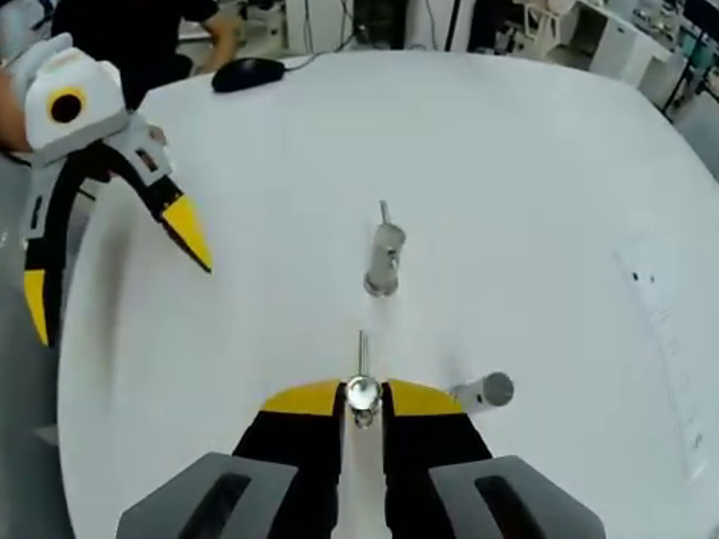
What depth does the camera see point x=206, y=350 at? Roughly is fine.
22 cm.

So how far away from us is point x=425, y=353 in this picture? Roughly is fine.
22 cm.

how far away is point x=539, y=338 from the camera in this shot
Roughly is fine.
23 cm.

